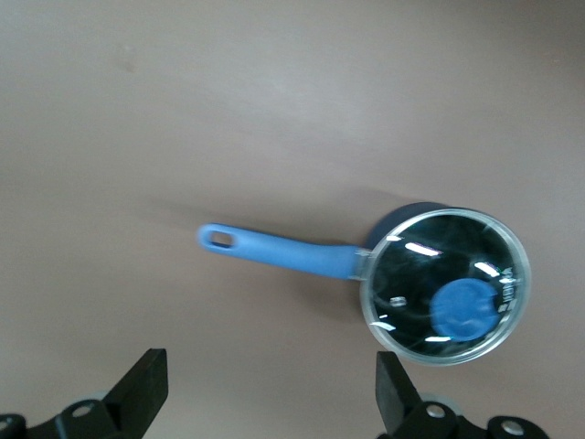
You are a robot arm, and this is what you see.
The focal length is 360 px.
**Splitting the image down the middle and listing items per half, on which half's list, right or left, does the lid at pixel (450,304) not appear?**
Left.

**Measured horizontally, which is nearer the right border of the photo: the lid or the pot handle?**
The lid.

